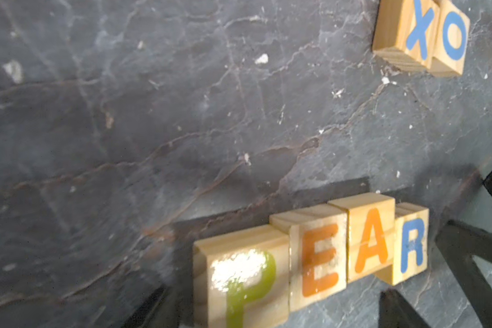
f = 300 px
Estimate the camera's range to the block at pixel (371, 237). [millimeters] No need to be exact.
The depth is 129 mm.
For alignment with the block at pixel (371, 237), would you move the gripper left or right?
The answer is right.
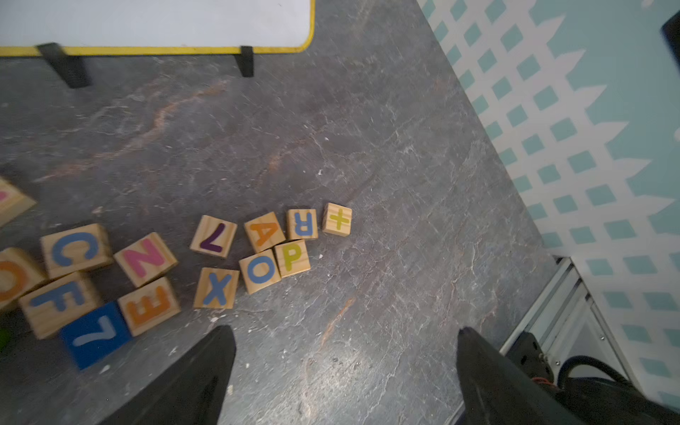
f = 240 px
Estimate the camera's range to the block at pixel (264, 232). [millimeters] No need to be exact.
The depth is 231 mm.
For alignment with the block at pixel (264, 232), would you move the gripper left or right?
The answer is left.
